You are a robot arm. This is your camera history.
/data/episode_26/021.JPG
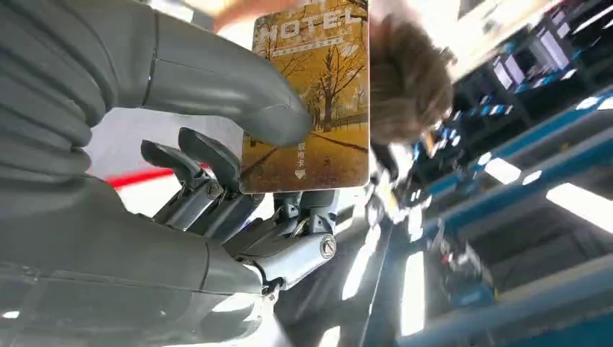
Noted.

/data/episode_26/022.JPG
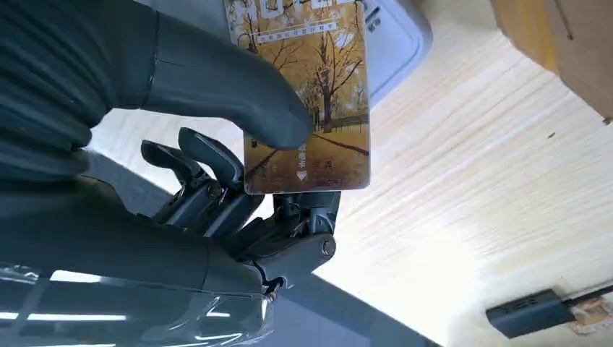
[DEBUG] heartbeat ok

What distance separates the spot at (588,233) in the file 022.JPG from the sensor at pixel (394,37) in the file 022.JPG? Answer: Approximately 25 cm.
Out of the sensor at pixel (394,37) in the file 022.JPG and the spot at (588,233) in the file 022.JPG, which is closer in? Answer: The sensor at pixel (394,37) in the file 022.JPG.
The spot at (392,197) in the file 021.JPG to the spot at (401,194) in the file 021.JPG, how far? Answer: Approximately 10 cm.
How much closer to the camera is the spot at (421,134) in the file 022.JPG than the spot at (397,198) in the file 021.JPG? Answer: 194 cm.
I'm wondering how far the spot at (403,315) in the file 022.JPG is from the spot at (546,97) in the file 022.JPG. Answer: Approximately 27 cm.
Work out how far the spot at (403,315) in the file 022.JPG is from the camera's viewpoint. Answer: Approximately 35 cm.
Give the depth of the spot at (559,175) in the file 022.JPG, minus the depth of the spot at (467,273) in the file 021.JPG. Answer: -187 cm.
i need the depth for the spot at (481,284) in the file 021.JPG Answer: Approximately 211 cm.
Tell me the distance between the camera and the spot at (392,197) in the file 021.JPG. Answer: Approximately 209 cm.
